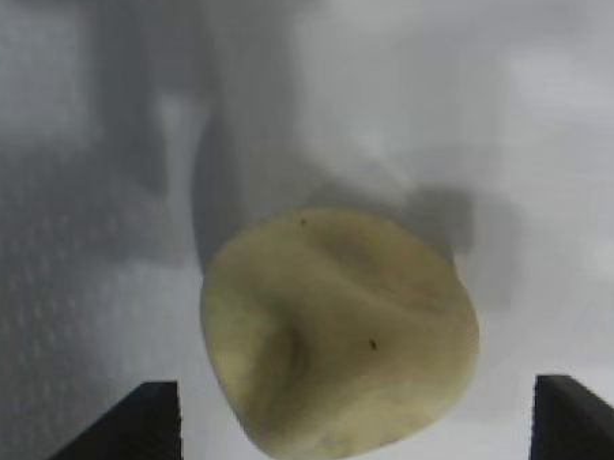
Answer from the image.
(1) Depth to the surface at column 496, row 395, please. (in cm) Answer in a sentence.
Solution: Along the camera's viewing axis, the surface at column 496, row 395 is 18.1 centimetres out.
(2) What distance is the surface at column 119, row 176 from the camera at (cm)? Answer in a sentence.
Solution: The depth of the surface at column 119, row 176 is 20.3 centimetres.
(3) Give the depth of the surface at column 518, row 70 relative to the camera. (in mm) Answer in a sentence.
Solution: From the lens, the surface at column 518, row 70 is about 172 millimetres away.
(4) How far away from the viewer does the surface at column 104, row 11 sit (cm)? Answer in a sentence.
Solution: Looking through the camera, the surface at column 104, row 11 is about 19.8 centimetres away.
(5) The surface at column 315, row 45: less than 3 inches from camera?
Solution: Nope
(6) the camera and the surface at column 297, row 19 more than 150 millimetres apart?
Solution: Yep
